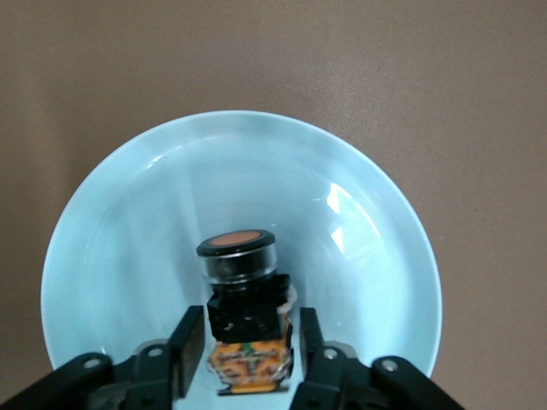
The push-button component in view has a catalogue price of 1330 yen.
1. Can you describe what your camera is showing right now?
A round, pale blue dish rests on a plain brown surface. A push-button switch with an orange-topped black and silver head and an orange lower body is in view over the dish, between your two black gripper fingers. Bright reflections show on the dish's shiny surface.
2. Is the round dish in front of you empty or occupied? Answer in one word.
Occupied
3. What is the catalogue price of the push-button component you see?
1330 yen
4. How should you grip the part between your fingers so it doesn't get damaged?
Gently, by its sides
5. Give me the depth of the switch at (244, 313). Answer in a sentence.
From the viewpoint of this photo, the switch at (244, 313) is 136 millimeters away.
6. Tell me the distance from the viewpoint to the blue plate at (129, 222). Answer in a sentence.
The blue plate at (129, 222) lies at roughly 163 millimeters from the camera.
